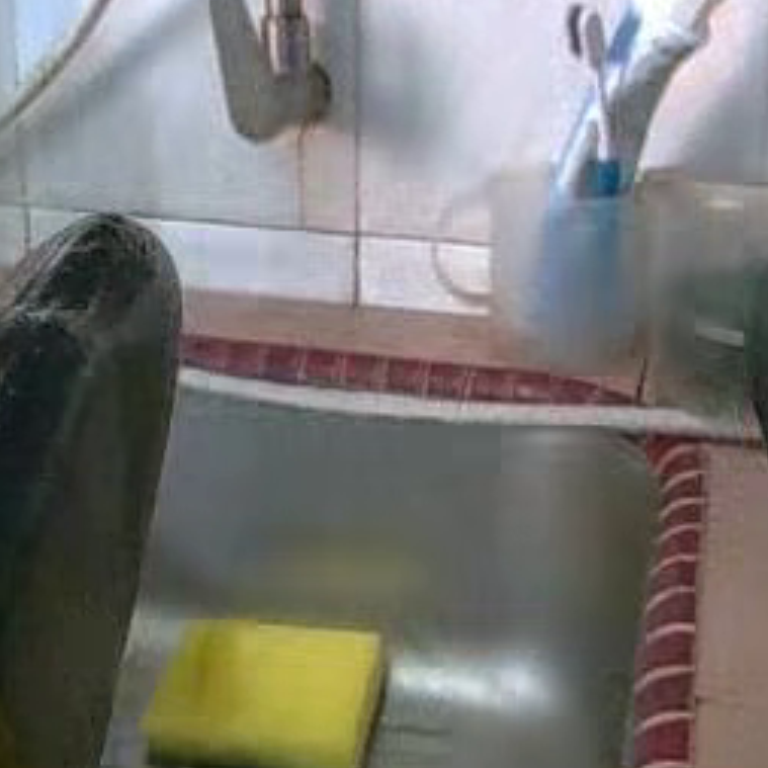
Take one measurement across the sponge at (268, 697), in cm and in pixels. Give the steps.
Real span ≈ 9.7 cm
Endpoints: (163, 684), (374, 711)
Apparent span = √((374 - 163)² + (711 - 684)²) = 213 px
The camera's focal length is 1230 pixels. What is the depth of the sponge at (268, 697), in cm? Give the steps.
Depth = focal length · real span / apparent span = 1230 · 9.7 / 213 = 56.0 cm
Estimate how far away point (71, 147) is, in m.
0.658
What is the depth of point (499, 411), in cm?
50.8
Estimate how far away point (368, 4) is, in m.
0.590
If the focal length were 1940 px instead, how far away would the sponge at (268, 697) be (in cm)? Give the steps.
Depth = focal length · real span / apparent span = 1940 · 9.7 / 213 = 88.3 cm
